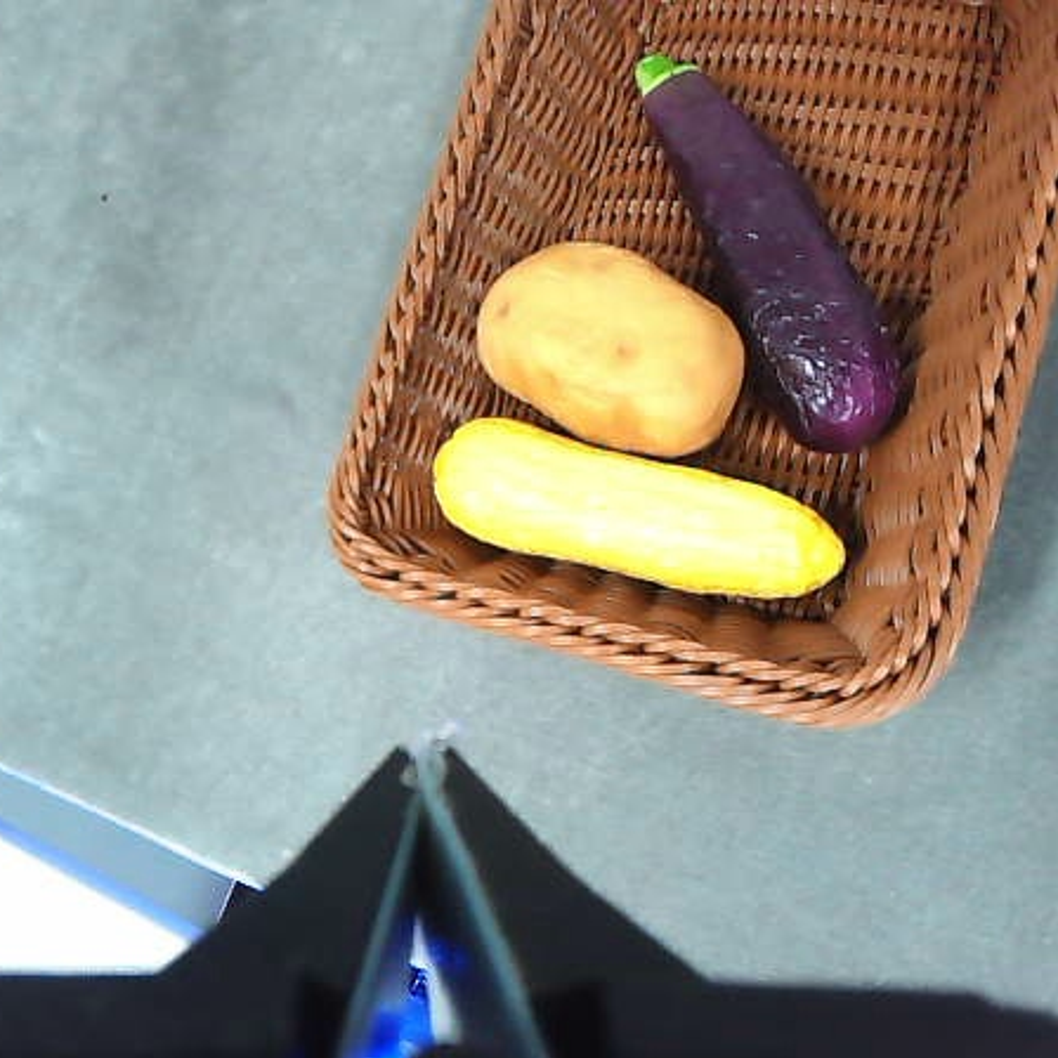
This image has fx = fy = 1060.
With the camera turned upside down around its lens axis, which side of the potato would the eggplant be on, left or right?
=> Left.
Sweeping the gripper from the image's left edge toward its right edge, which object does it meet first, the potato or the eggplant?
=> The potato.
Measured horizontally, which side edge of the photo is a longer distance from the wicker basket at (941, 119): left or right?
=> Left.
